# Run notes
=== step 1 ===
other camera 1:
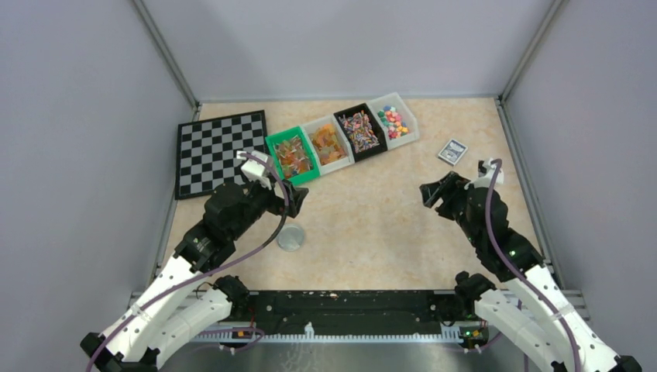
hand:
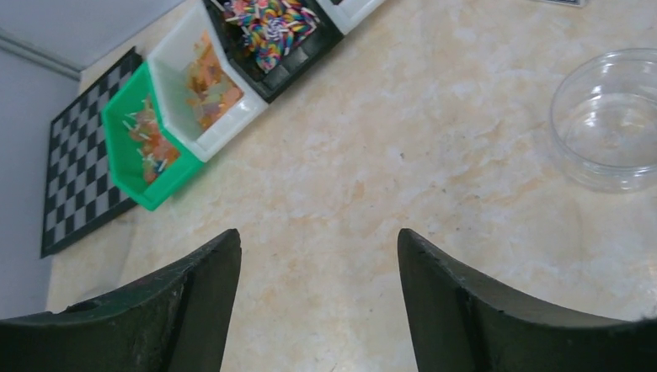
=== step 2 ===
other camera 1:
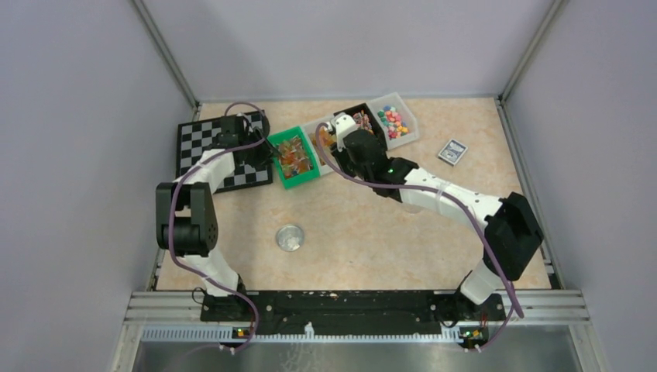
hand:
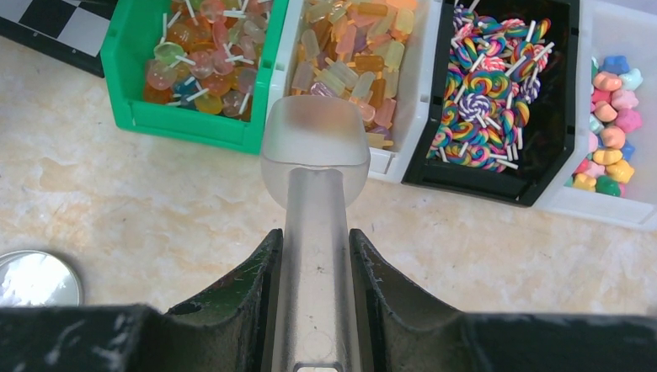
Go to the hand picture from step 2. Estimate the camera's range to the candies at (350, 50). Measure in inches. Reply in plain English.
13.2 inches.

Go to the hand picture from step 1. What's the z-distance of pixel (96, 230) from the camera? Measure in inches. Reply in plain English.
Estimated at 25.5 inches.

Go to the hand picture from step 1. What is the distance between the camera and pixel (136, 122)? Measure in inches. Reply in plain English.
Estimated at 22.5 inches.

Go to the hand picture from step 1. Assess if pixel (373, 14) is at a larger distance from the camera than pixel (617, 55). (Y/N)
Y.

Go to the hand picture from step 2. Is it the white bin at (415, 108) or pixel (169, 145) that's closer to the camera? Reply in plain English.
The nearer one is the white bin at (415, 108).

